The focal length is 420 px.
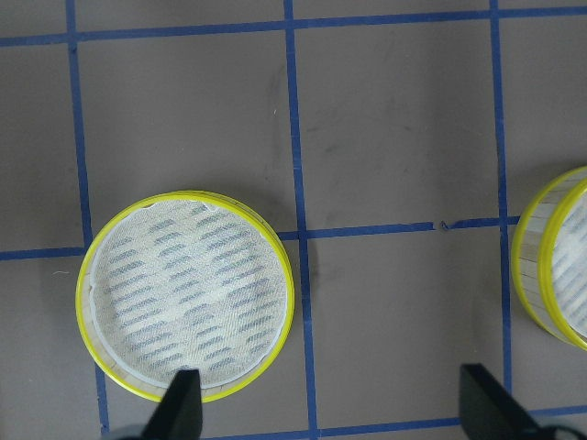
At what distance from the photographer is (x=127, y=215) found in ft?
1.362

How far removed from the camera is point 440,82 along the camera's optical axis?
491 mm

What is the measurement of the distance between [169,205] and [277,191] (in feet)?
0.405

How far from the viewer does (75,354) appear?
491 mm

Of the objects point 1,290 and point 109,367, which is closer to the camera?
point 109,367

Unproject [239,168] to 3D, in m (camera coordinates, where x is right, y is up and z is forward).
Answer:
(-0.068, 0.056, 0.486)

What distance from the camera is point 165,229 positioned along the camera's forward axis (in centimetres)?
44.0

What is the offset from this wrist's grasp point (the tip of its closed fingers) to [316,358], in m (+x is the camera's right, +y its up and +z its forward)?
(0.010, -0.108, 0.344)

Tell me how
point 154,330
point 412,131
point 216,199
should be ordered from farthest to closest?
point 412,131
point 154,330
point 216,199

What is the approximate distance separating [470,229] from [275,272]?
0.238 meters

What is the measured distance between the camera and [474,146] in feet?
1.632

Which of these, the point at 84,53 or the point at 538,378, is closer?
the point at 84,53

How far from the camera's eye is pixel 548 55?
1.621ft

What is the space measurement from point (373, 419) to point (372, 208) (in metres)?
0.255

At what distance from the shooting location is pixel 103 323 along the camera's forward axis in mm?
437

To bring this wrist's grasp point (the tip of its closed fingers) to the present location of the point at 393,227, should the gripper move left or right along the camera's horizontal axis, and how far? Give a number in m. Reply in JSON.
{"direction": "right", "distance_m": 0.101}

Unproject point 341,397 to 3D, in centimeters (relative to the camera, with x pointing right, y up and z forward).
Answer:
(5.1, -21.6, 50.8)

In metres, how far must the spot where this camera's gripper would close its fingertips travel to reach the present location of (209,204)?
0.303

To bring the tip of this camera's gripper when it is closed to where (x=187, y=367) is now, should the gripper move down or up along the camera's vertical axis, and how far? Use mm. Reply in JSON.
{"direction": "down", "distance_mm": 104}

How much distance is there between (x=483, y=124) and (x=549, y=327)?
249 mm

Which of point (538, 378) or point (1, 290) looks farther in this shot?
point (538, 378)

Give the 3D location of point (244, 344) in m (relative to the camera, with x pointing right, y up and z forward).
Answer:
(-0.060, -0.139, 0.463)

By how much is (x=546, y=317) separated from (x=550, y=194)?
13.9cm

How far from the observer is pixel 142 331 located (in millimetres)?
457

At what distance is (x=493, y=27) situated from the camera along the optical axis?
0.490 m

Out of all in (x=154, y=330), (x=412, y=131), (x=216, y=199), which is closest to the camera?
(x=216, y=199)

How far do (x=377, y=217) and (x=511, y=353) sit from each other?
0.773ft
